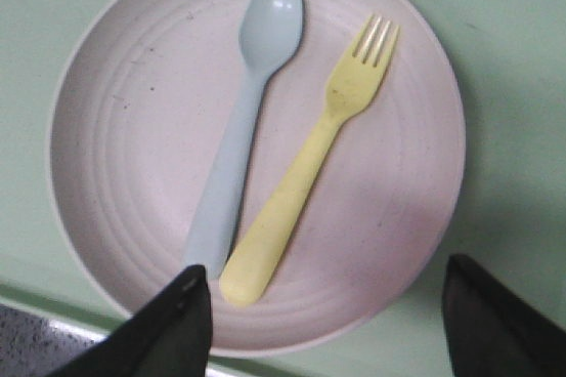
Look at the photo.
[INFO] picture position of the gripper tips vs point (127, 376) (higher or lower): higher
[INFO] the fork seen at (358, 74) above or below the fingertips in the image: above
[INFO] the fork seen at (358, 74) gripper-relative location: 1 cm right, 2 cm up, 17 cm forward
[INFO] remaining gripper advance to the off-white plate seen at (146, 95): 16 cm
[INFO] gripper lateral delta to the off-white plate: 10 cm left
